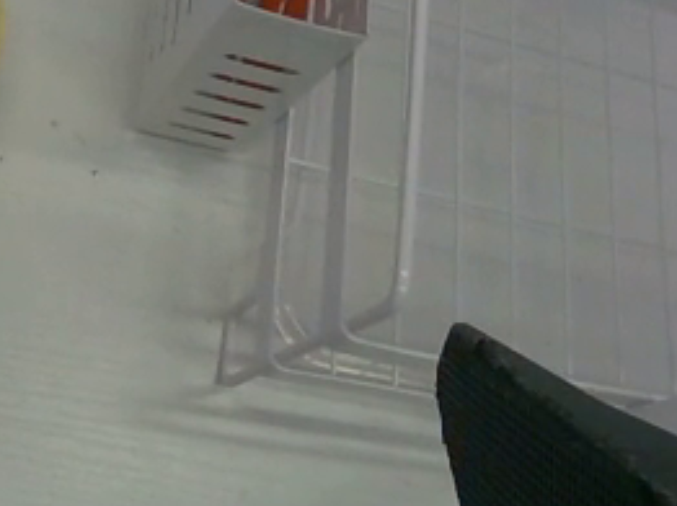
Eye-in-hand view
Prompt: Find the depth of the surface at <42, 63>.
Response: 41.0 centimeters

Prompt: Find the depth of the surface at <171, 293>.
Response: 40.9 centimeters

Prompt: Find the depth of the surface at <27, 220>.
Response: 38.9 centimeters

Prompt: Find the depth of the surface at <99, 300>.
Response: 39.4 centimeters

